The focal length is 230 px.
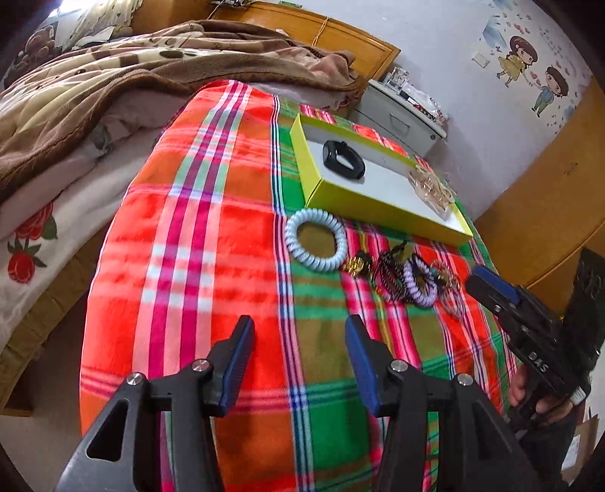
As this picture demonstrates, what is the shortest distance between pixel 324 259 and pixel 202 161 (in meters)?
0.139

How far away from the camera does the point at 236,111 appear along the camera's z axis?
25.0 cm

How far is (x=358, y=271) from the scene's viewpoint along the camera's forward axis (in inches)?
7.28

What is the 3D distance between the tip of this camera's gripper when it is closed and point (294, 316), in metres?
0.014

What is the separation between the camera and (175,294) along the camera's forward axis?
0.118 m

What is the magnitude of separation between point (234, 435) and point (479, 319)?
320 millimetres

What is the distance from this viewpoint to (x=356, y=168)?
0.901ft

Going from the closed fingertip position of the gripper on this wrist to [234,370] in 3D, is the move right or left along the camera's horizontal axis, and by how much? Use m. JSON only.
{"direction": "left", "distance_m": 0.025}

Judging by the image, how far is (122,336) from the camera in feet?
0.299

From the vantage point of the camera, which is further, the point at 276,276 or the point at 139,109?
the point at 139,109

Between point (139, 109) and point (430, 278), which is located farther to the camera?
point (139, 109)

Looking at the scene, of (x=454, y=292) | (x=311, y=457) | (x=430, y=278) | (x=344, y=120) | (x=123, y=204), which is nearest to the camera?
(x=311, y=457)

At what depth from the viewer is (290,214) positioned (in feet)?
0.623

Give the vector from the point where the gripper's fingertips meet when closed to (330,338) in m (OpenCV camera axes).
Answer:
(0.021, 0.017, 0.015)

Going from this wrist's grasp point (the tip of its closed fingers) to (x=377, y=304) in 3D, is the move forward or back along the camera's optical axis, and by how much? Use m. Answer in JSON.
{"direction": "forward", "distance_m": 0.048}

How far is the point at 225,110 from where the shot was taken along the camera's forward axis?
0.797ft

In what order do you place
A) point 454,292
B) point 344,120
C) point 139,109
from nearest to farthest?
point 454,292, point 139,109, point 344,120

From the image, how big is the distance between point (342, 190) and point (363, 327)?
0.121m

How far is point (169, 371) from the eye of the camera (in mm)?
95

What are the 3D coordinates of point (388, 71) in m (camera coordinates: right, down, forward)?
(0.496, -1.052, 0.906)

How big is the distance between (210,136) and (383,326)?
24.7 cm

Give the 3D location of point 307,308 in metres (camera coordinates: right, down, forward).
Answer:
(0.006, 0.032, 0.151)

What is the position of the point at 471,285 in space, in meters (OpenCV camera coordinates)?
(0.143, 0.021, 0.154)

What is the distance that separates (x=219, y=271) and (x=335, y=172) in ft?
0.607

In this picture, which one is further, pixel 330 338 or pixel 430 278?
pixel 430 278

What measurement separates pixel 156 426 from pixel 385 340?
15.9cm

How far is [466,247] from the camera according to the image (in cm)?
32.6
